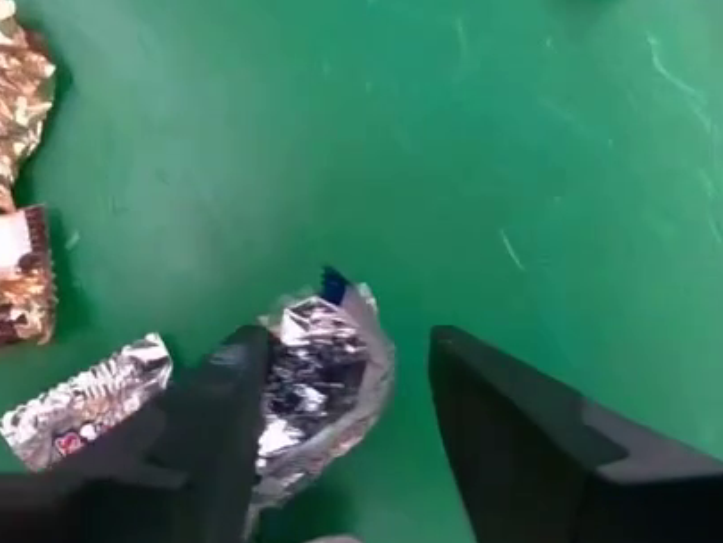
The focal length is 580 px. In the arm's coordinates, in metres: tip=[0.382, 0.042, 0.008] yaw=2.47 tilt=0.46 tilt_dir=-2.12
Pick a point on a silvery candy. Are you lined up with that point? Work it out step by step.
Silvery candy: at (320, 367)
Where the gripper would land: (363, 359)
Error right in the picture ~ -0.008 m
Error up in the picture ~ -0.001 m
Picture right, in the arm's axes = (cos(yaw), sin(yaw)) = (cos(2.47), sin(2.47)) = (-0.783, 0.622)
Picture up, in the arm's axes = (-sin(yaw), cos(yaw)) = (-0.622, -0.783)
Move = error right * picture right + error up * picture up = -0.008 * (-0.783, 0.622) + (-0.001) * (-0.622, -0.783) = (0.007, -0.004) m
New position = tip + move = (0.382, 0.042) + (0.007, -0.004) = (0.389, 0.038) m
Length of the move = sqrt(0.007**2 + (-0.004)**2) = 0.008 m
Lined up (within 0.02 m)? 0.008 < 0.02, so yes
